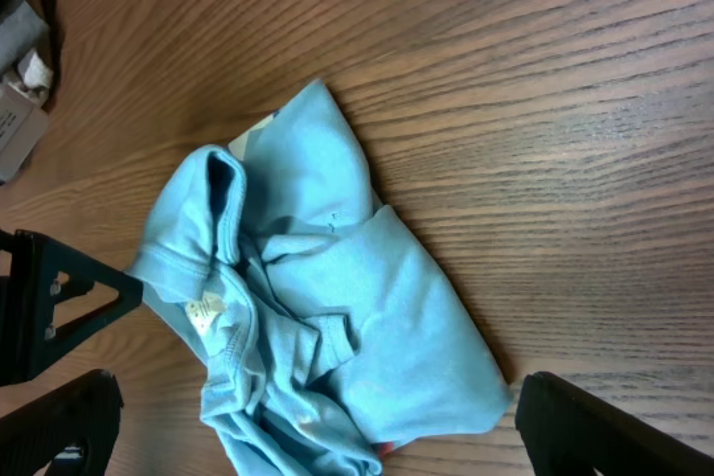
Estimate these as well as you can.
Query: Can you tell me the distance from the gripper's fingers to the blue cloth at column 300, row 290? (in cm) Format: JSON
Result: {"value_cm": 13.9}
